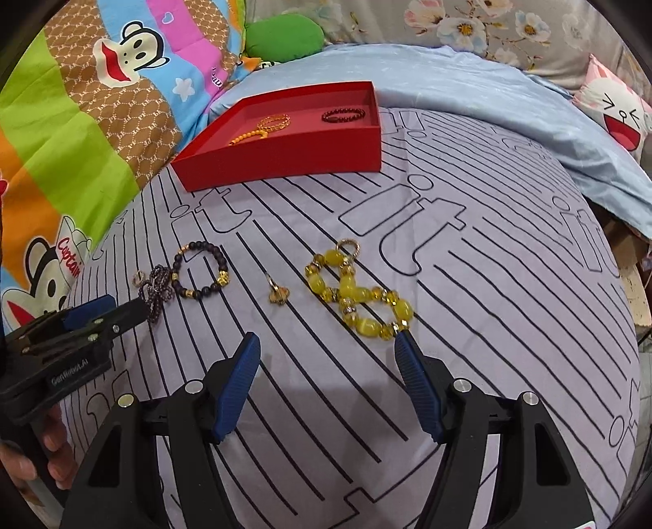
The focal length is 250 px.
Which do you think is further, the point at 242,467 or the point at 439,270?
the point at 439,270

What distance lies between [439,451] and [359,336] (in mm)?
84

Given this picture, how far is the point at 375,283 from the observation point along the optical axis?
0.17m

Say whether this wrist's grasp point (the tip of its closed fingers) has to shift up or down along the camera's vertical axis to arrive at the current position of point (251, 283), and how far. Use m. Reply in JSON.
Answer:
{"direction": "up", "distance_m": 0.030}

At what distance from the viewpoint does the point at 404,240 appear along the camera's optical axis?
0.593 ft

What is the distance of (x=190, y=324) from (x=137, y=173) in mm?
341

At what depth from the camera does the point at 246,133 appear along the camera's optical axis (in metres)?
0.35

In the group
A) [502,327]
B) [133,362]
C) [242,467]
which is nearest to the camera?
[242,467]

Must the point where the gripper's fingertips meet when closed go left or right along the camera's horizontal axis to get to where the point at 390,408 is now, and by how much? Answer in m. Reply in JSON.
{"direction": "right", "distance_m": 0.033}

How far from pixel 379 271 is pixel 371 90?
33.6cm

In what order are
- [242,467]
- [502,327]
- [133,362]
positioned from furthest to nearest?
1. [133,362]
2. [502,327]
3. [242,467]

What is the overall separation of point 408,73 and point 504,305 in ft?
1.78

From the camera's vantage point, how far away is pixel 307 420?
12.2 cm

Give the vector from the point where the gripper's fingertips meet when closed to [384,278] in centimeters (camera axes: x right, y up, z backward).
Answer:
(3.7, 3.4, -3.6)

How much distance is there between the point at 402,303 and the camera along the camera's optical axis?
14.8 cm

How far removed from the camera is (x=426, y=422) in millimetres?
69

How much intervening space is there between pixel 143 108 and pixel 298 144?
372 mm

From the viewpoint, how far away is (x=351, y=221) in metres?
0.20

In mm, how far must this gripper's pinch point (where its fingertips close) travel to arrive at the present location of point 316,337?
22

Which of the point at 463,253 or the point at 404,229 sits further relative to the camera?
the point at 404,229

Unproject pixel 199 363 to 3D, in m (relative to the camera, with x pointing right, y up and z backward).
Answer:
(-0.087, -0.061, -0.148)

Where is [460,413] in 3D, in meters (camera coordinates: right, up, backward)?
(0.042, -0.043, -0.062)

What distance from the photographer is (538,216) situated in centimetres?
17.5

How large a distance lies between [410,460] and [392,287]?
4.22 inches

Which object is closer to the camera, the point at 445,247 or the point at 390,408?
the point at 390,408

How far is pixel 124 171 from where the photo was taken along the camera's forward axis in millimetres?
290

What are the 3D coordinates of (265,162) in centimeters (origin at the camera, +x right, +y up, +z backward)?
(-6.3, 11.4, -23.6)
